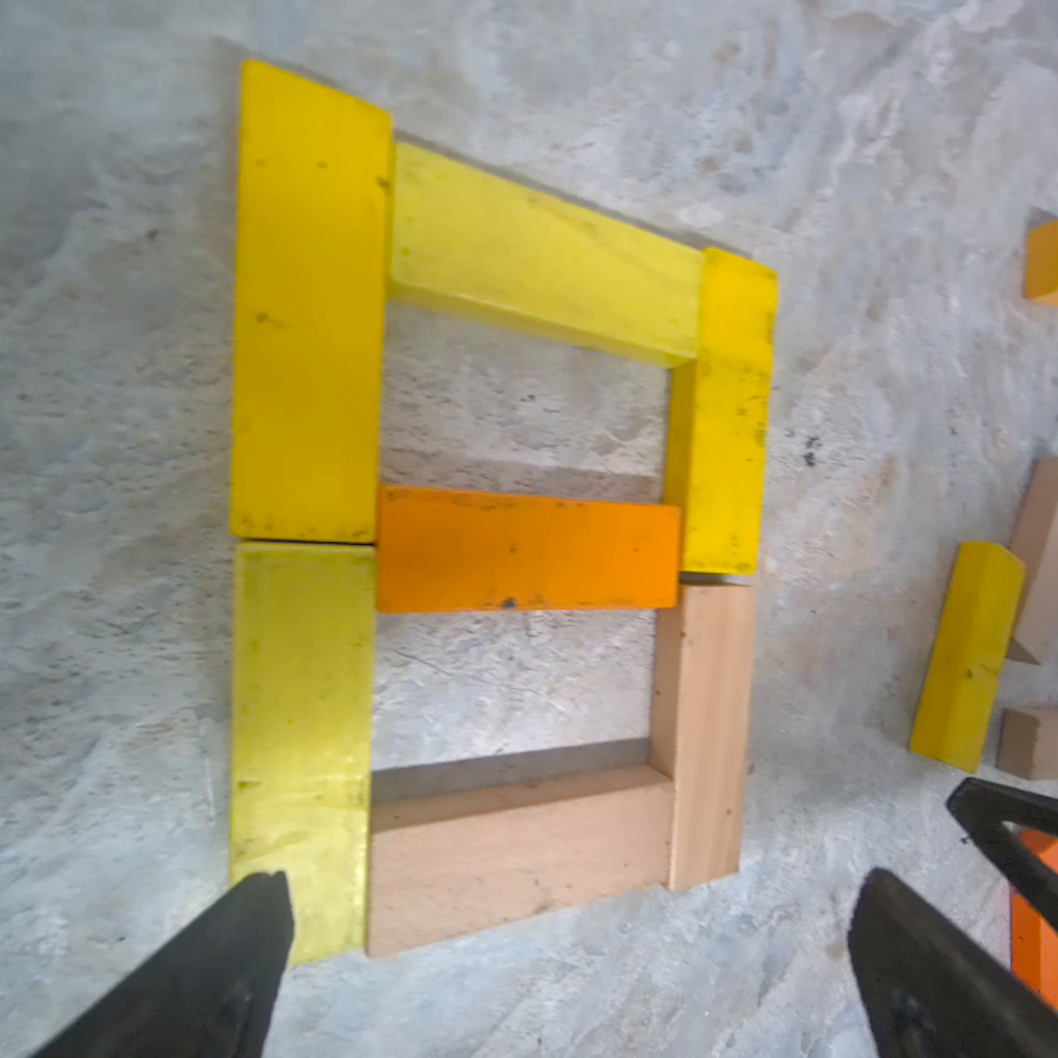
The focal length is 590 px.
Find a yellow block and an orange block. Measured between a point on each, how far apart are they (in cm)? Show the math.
Yellow block: pixel (303, 585), depth ≈ 12.7 cm
Orange block: pixel (467, 548), depth ≈ 14.3 cm
Offset in the image plane ≈ 3.3 cm
Depth offset = 14.3 - 12.7 = 1.6 cm
Total distance = √(offset in the image plane² + depth offset²) = √(3.3² + 1.6²) = 3.7 cm
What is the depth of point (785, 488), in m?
0.21
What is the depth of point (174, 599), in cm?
12.7
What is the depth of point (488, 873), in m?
0.15
